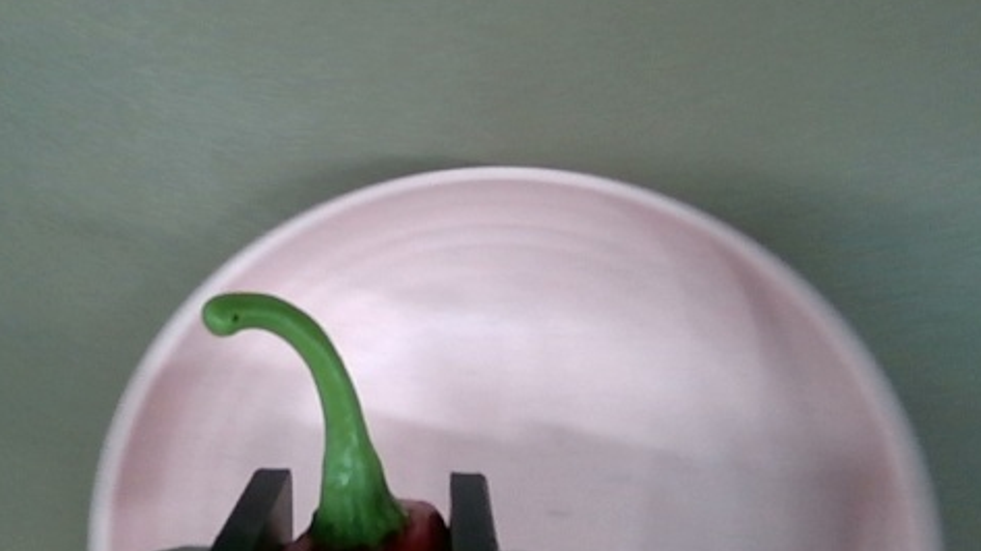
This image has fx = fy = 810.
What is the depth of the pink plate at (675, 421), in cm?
19.0
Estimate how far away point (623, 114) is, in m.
0.21
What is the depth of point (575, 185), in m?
0.18
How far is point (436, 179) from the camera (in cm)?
18.2
